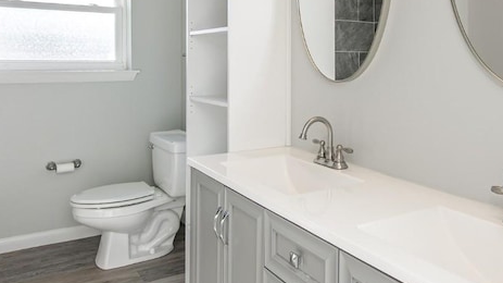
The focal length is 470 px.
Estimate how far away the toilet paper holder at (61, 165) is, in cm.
331.6
